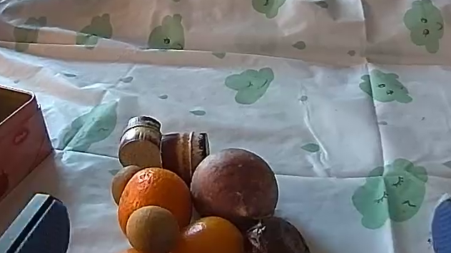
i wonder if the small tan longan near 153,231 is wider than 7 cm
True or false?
False
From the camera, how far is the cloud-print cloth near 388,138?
Approx. 31.4 cm
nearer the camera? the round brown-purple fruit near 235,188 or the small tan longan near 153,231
The small tan longan
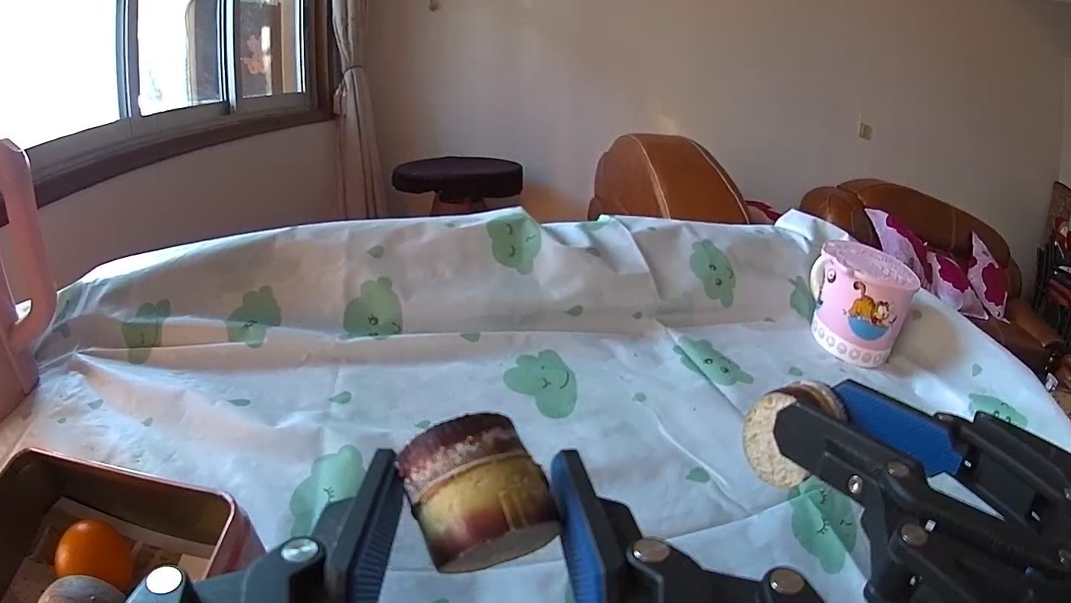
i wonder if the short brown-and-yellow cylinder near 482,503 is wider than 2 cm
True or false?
True
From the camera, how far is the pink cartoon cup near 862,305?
Approx. 27.6 cm
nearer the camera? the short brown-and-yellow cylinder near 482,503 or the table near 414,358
The short brown-and-yellow cylinder
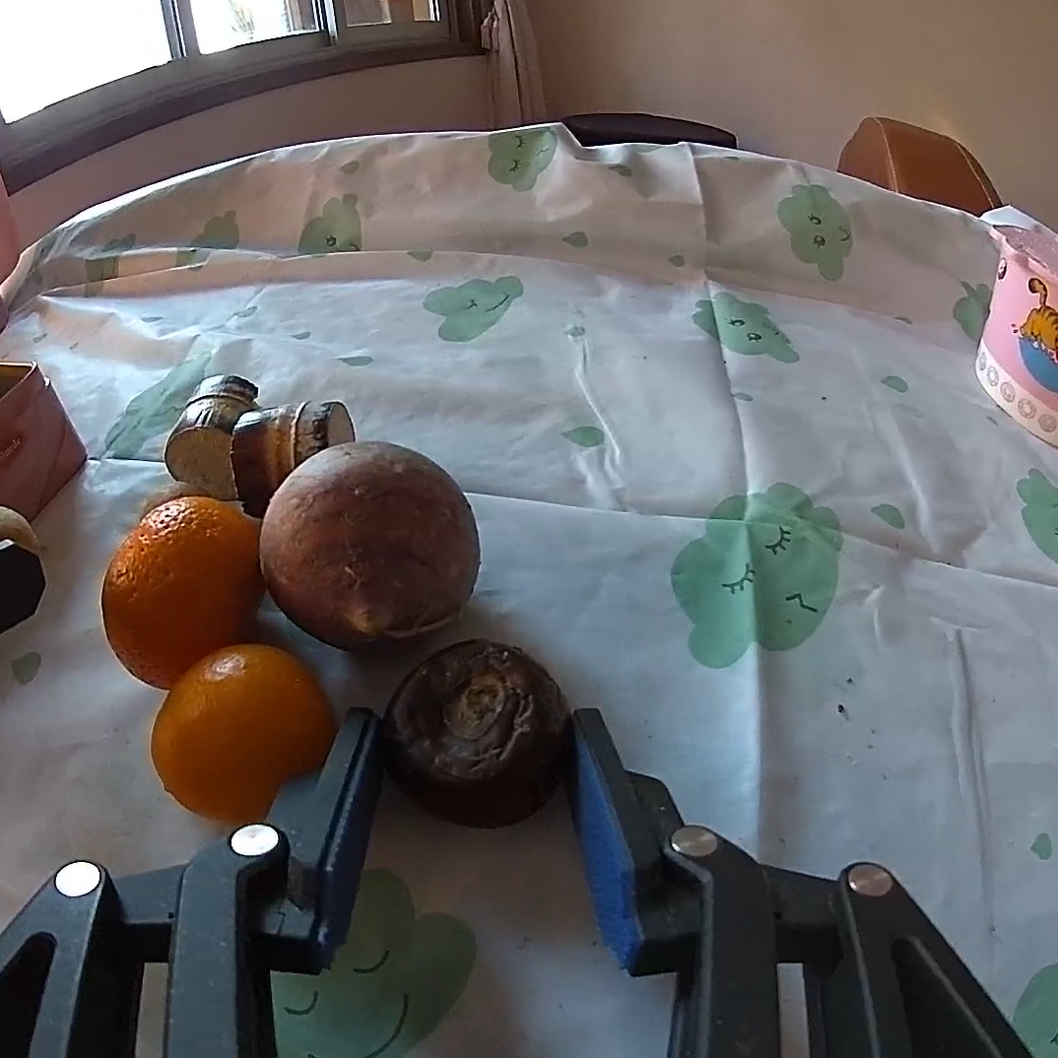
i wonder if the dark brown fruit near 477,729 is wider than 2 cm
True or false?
True
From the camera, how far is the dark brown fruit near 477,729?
Approx. 10.8 cm
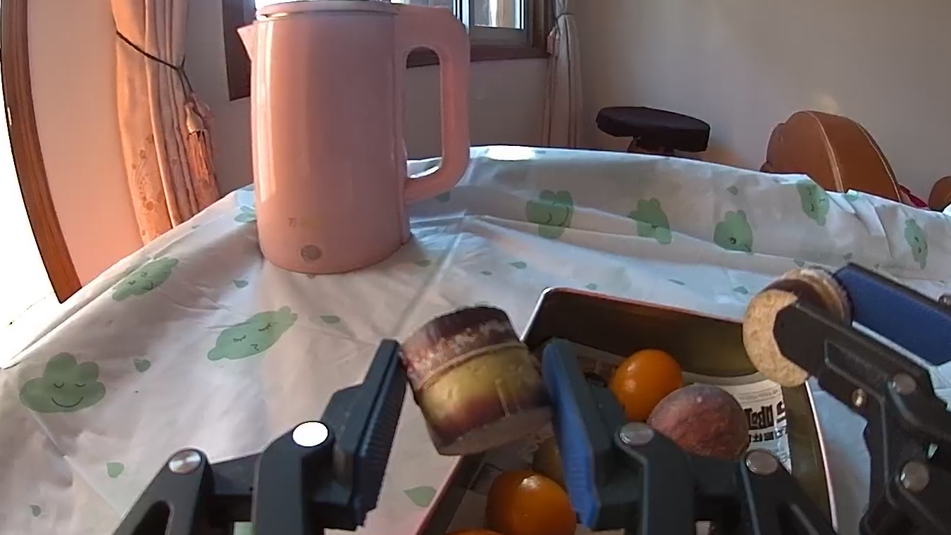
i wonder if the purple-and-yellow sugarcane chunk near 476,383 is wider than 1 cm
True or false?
True
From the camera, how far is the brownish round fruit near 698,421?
Approx. 14.9 cm
